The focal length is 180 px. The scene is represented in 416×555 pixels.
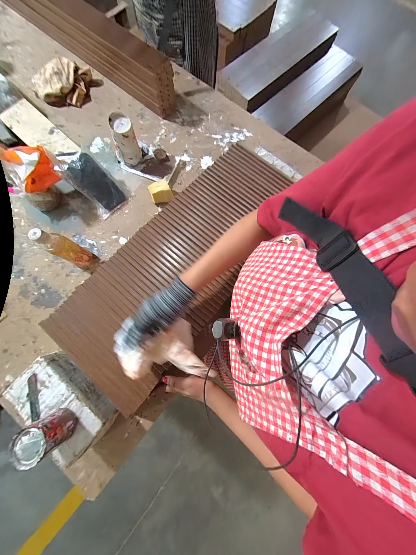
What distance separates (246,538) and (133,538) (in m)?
0.775

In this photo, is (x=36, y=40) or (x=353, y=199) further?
(x=36, y=40)

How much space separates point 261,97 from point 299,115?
1.102ft

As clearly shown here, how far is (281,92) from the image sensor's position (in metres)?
1.450

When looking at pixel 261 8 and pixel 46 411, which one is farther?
pixel 261 8

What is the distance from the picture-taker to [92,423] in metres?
0.385

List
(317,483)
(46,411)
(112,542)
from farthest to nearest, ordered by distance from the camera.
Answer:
(112,542) → (46,411) → (317,483)

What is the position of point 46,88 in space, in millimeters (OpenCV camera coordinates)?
(-610, -713, 674)

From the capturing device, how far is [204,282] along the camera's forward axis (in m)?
0.344

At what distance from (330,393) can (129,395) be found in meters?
0.398

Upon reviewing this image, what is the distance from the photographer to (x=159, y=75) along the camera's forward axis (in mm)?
577

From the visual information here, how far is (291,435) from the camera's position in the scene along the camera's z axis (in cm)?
16.6

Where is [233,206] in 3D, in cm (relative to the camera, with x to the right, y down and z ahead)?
(7.1, -19.9, 50.3)

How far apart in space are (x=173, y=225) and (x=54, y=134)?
53.9 cm

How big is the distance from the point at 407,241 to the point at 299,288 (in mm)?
83

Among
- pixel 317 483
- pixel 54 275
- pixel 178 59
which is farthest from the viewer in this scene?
pixel 178 59

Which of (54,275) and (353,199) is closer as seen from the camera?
(353,199)

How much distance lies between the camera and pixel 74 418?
38.2 cm

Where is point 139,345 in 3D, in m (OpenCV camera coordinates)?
(-0.128, 0.125, 0.330)

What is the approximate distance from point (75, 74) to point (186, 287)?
3.186ft

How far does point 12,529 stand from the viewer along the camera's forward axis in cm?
107.1

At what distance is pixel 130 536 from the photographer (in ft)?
3.604

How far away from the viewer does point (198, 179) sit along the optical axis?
1.705ft
